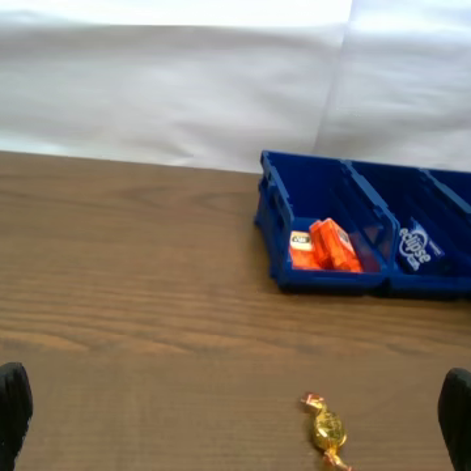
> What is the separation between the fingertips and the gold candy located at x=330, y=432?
8.1 inches
